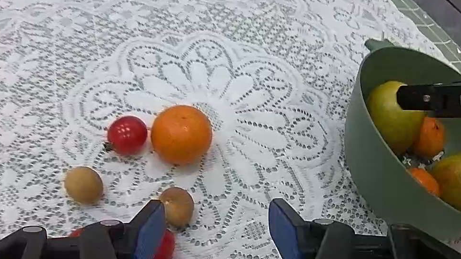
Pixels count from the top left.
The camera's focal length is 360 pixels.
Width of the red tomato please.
0.032 m
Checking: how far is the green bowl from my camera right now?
0.247 m
